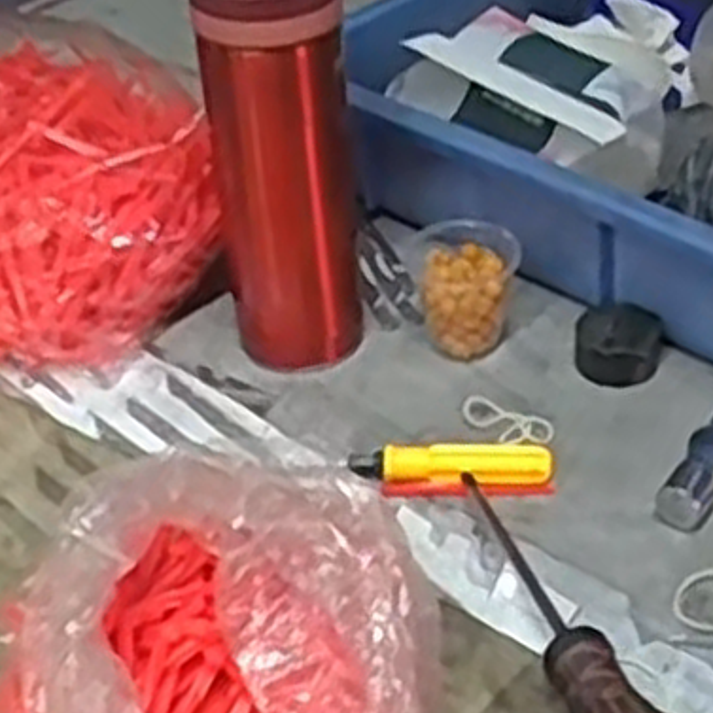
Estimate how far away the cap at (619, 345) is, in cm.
61.1
